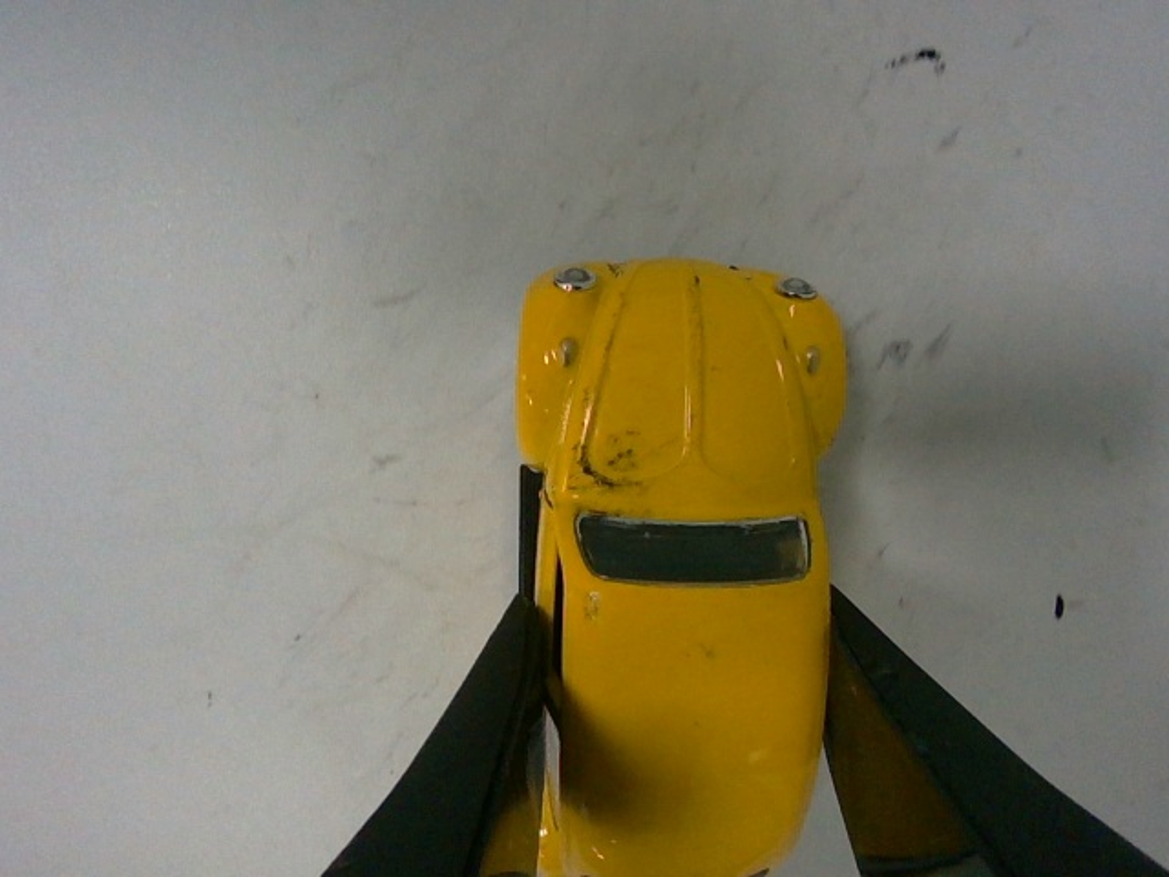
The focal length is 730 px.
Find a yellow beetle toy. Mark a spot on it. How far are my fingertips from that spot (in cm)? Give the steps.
Where the fingertips would meet: at (642, 610), depth: about 10.0 cm
Yellow beetle toy: at (680, 550), depth: about 8.6 cm
Forward = object depth - fingertip depth = 8.6 - 10.0 = -1.4 cm
Right of the fingertips: about 0.3 cm
Down from the fingertips: about -1.0 cm
Straight-line distance = sqrt(forward^2 + right^2 + down^2) = sqrt((-1.4)^2 + 0.3^2 + (-1.0)^2) = 1.7 cm
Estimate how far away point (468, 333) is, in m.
0.117
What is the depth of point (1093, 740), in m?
0.137
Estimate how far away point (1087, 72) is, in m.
0.119
